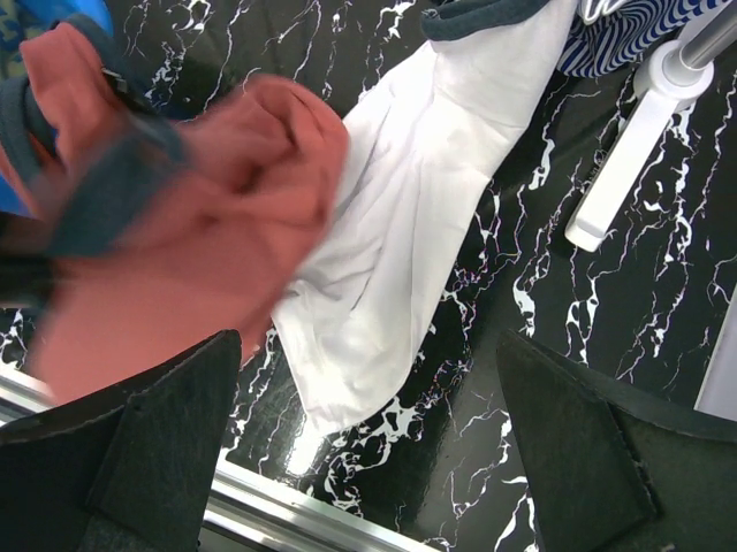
Question: camera to the white hanging garment at pixel x=425, y=174 longer than camera to pixel x=661, y=464?
Answer: Yes.

Question: camera to pixel x=443, y=257 longer than camera to pixel x=590, y=32?
Answer: Yes.

Question: camera to pixel x=425, y=285 longer than camera to pixel x=660, y=483?
Answer: Yes.

